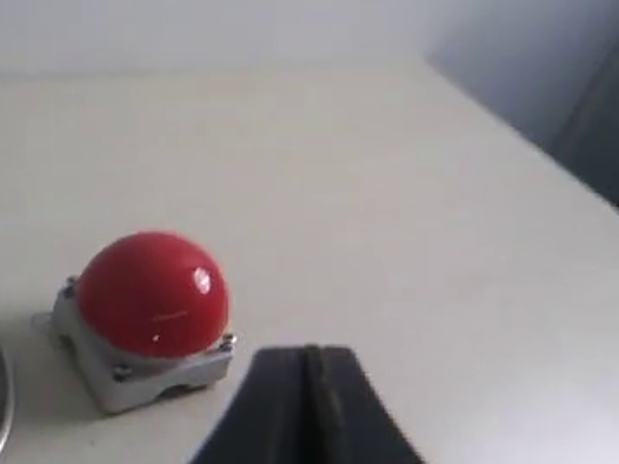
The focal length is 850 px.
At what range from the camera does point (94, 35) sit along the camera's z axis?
2.402 feet

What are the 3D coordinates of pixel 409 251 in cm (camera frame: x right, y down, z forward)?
(8.7, 1.6, 74.9)

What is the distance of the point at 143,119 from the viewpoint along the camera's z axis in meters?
0.76

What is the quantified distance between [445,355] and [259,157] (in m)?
0.25

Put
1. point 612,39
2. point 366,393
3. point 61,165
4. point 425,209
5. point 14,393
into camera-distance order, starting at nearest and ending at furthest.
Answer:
point 366,393
point 14,393
point 61,165
point 425,209
point 612,39

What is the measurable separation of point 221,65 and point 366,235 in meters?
0.25

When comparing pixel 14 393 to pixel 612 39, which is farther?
pixel 612 39

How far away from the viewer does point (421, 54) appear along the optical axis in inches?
42.84

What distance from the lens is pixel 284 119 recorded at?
85.8 cm

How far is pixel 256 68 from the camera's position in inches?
35.59

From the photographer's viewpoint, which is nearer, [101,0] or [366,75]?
[101,0]

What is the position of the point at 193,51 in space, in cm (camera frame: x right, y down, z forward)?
(-11.3, -17.6, 82.3)

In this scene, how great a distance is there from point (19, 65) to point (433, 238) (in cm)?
39.0

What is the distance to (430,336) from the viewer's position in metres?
0.66

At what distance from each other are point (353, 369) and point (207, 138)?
2.215 feet

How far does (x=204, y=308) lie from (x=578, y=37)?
1.02 metres

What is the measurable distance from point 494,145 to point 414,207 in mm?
238

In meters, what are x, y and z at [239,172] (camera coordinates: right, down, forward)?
(-0.061, -0.052, 0.743)

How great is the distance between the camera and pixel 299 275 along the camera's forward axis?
0.66m

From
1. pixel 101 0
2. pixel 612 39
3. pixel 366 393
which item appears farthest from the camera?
pixel 612 39

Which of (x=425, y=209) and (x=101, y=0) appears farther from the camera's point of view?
(x=425, y=209)

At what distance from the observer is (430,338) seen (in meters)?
0.66

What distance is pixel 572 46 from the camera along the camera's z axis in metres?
1.34
